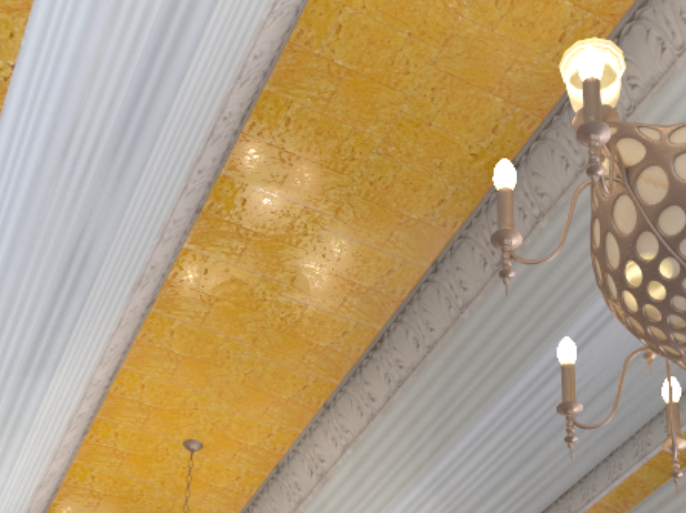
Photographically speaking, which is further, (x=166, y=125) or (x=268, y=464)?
(x=268, y=464)

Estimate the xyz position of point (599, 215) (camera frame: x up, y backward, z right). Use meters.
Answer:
(0.07, -2.48, 0.46)

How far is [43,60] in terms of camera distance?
13.3 feet

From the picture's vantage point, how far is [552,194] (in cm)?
487

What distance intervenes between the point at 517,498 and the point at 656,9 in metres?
2.12

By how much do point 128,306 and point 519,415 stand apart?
1.59m

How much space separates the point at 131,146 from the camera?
14.5ft

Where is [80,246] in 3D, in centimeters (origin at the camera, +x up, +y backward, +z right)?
(1, -477, -87)

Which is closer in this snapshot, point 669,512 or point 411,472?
point 669,512

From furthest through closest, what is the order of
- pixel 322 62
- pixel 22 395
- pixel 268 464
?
pixel 268 464 > pixel 22 395 > pixel 322 62

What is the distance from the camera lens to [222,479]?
6.77 meters

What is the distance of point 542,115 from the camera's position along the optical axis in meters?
4.85

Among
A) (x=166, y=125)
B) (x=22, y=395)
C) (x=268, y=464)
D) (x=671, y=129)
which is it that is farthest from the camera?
(x=268, y=464)

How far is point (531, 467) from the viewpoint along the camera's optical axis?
216 inches

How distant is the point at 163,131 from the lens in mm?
4388

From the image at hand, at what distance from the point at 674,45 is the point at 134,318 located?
2.47m

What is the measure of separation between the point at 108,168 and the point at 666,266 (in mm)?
2490

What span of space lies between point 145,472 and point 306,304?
1.61 meters

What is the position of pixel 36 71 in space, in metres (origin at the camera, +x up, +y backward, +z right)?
(0.47, -4.07, -0.83)

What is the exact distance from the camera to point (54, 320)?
16.7 feet

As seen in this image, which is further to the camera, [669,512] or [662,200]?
[669,512]

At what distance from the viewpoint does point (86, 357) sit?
18.2 feet

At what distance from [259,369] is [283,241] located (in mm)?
836
